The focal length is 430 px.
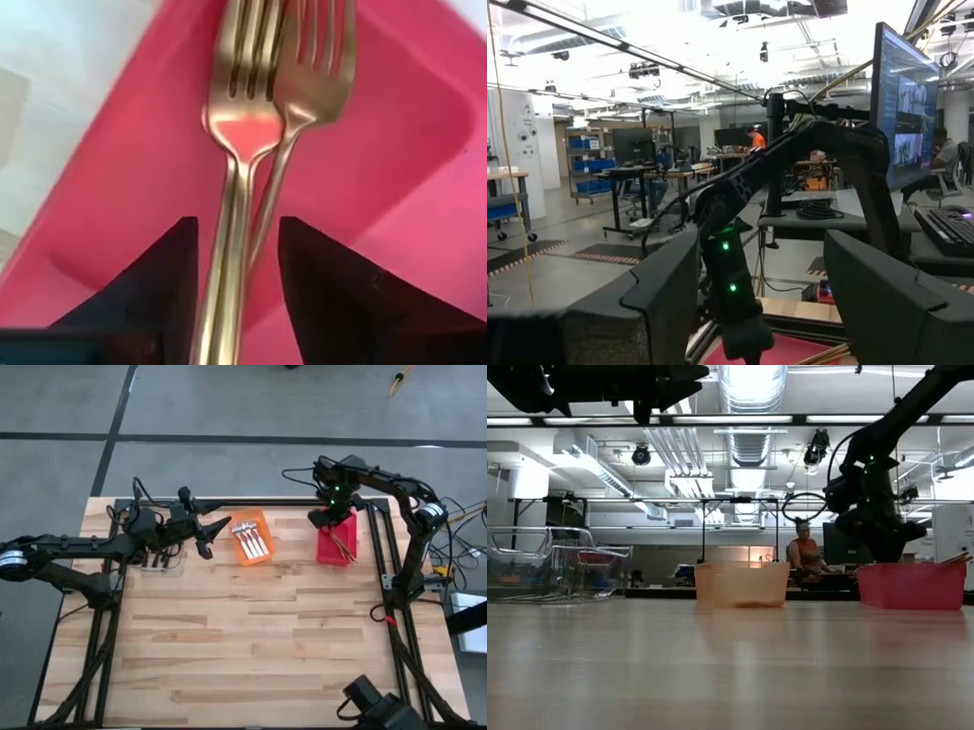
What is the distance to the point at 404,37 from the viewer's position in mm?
149

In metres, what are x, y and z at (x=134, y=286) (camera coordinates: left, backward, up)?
(0.017, -0.068, -0.017)

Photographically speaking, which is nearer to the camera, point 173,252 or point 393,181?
point 173,252

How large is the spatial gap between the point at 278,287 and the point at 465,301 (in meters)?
0.09

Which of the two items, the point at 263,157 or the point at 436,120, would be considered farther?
the point at 436,120

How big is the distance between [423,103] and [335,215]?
0.185 feet

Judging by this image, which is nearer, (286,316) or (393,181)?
(393,181)

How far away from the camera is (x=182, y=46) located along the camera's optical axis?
148mm

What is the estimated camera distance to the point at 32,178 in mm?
175

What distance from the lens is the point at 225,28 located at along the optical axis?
13.0cm

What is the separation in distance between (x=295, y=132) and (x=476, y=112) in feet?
0.25

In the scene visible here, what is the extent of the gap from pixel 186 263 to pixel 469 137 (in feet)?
0.44

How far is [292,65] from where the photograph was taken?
0.13m

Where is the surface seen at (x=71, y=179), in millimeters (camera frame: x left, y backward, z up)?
(73, -176, 1)

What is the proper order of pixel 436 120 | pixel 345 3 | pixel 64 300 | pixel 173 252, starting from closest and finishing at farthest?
pixel 173 252 → pixel 345 3 → pixel 436 120 → pixel 64 300

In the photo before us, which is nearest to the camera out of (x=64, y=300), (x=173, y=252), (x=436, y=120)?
(x=173, y=252)

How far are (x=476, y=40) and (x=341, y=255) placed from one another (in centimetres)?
10.7

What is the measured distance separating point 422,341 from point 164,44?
0.409 ft

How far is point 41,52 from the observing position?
0.486 feet

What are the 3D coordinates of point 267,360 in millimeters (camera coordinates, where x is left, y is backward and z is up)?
(-12, -237, -96)

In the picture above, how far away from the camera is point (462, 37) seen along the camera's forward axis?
15.0cm

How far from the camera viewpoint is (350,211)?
186 mm

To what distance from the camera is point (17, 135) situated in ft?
0.54
